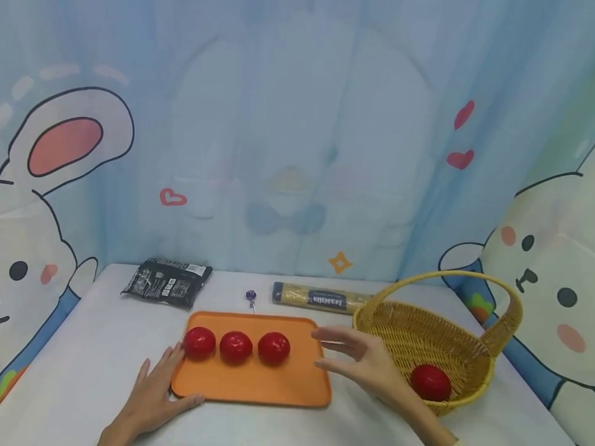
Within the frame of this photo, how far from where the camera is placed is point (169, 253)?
0.812 meters

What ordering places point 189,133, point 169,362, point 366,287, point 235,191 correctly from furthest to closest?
point 366,287, point 235,191, point 189,133, point 169,362

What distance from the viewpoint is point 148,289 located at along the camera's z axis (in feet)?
2.355

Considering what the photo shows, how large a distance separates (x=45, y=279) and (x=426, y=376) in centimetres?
77.5

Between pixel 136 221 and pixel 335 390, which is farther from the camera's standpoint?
pixel 136 221

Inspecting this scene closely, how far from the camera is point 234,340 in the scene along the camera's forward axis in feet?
1.974

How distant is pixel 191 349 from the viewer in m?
0.597

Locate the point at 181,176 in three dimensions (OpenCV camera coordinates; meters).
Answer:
(-0.280, -0.126, 0.700)

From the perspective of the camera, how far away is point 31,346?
515 mm

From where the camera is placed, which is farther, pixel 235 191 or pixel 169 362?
pixel 235 191

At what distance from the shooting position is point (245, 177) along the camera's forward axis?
72.1cm

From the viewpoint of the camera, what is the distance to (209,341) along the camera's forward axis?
24.21 inches

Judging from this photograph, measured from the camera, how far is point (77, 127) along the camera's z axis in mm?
568

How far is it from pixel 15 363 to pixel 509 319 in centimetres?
89.5

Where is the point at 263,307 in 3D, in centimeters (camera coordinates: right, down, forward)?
(-8.8, 23.9, 77.1)

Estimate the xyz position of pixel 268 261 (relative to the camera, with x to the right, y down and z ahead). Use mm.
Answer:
(-88, 125, 882)

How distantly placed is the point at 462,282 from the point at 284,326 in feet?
1.935

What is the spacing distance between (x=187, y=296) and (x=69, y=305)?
0.273 m

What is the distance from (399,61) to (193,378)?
76.4 cm

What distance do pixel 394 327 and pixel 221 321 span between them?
0.405 metres

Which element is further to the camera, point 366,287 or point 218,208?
point 366,287

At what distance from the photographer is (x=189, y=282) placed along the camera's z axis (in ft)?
2.482

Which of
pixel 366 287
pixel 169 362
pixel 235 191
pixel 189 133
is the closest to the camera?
pixel 169 362
